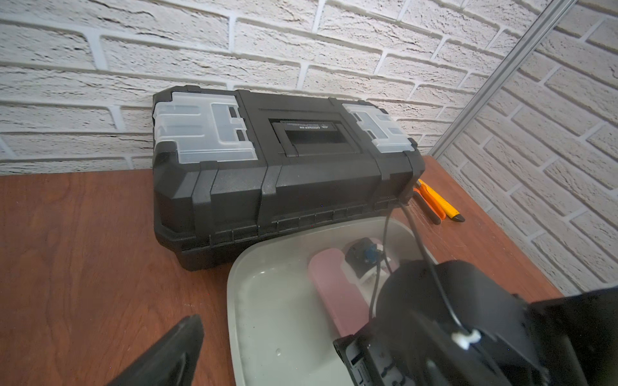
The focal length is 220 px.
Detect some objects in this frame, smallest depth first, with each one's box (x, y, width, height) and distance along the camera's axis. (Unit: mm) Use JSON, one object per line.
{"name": "black toolbox", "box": [153, 86, 272, 185], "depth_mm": 232}
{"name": "white plastic tray", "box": [227, 217, 194, 169], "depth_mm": 305}

